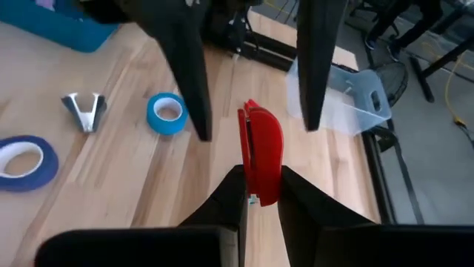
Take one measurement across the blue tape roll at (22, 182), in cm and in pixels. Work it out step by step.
Real size ≈ 6.2 cm
Edge pixels: (29, 136), (29, 190)
Size in pixels = 190 - 136 = 54 px
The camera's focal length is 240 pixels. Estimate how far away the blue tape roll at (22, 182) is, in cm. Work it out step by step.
Depth = focal length × real size / size in pixels = 240 × 6.2 / 54 = 27.6 cm
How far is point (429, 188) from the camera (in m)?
1.84
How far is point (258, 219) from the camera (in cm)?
35.4
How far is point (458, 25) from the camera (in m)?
3.48
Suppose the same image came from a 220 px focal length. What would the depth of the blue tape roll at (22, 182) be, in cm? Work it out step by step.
Depth = focal length × real size / size in pixels = 220 × 6.2 / 54 = 25.3 cm
